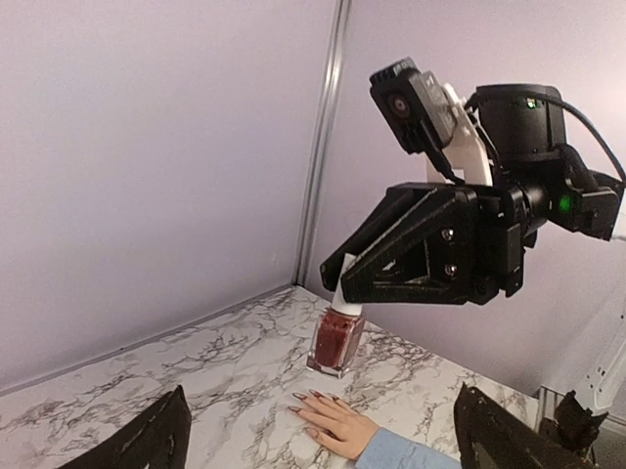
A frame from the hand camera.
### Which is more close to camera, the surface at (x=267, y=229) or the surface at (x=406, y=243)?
The surface at (x=406, y=243)

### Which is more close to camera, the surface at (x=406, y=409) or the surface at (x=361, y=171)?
The surface at (x=406, y=409)

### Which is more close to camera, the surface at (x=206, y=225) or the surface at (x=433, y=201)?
The surface at (x=433, y=201)

